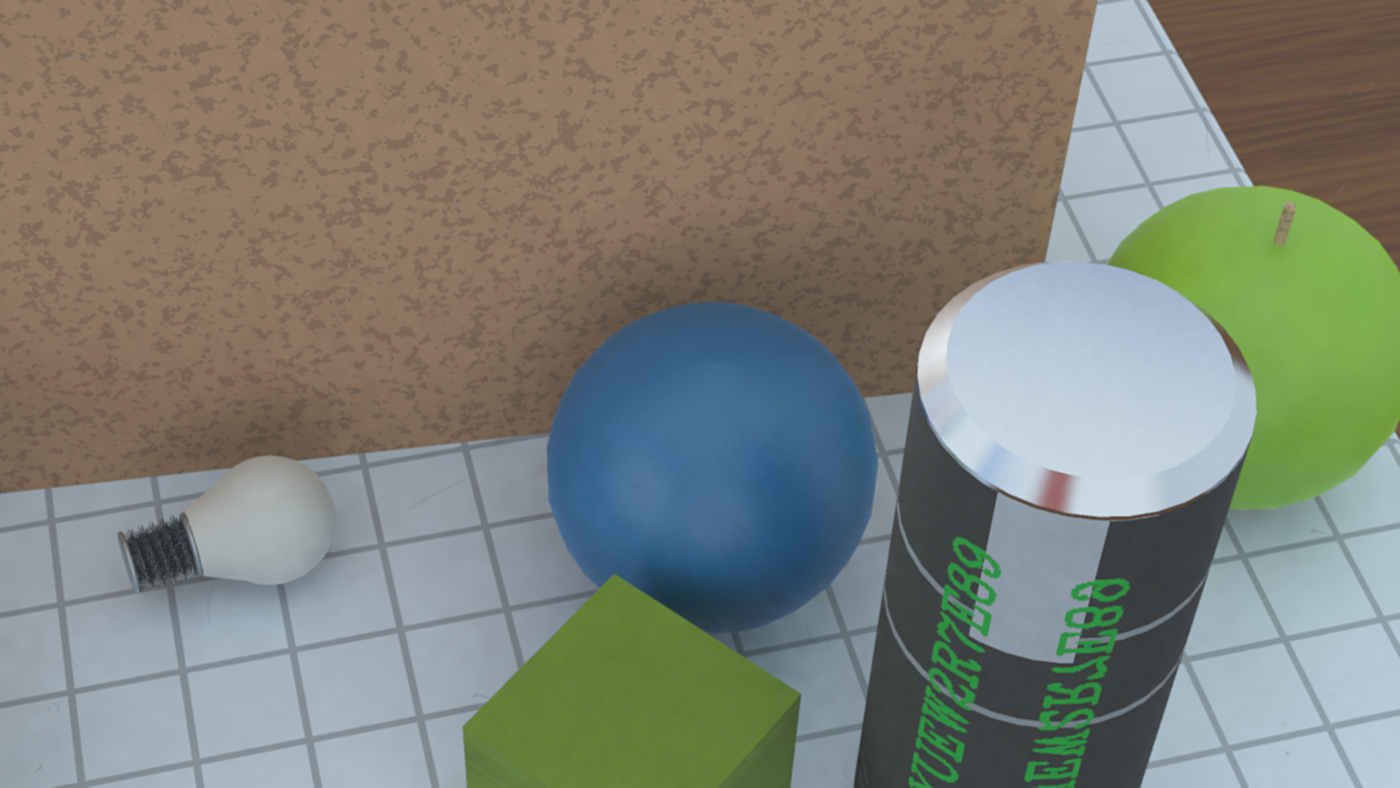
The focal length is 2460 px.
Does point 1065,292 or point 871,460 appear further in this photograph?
point 871,460

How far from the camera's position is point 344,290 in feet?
1.638

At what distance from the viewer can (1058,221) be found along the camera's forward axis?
593 mm

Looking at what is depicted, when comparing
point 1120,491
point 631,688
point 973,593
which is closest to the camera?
point 1120,491

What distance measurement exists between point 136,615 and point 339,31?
0.448 ft

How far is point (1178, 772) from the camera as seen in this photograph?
492 millimetres

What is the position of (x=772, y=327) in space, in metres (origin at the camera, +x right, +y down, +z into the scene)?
(0.014, -0.013, 0.482)

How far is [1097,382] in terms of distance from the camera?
38.0 centimetres

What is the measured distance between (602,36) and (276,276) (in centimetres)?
8.6

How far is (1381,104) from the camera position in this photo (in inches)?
73.62

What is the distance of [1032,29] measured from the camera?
0.478 m

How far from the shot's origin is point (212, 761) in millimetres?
486

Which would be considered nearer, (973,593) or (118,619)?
(973,593)

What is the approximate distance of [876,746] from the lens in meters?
0.449

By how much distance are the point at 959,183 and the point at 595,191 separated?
3.00 inches

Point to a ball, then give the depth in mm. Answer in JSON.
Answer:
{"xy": [713, 464], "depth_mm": 463}

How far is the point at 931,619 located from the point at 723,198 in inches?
4.92

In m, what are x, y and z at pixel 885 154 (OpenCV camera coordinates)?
(0.037, -0.048, 0.497)
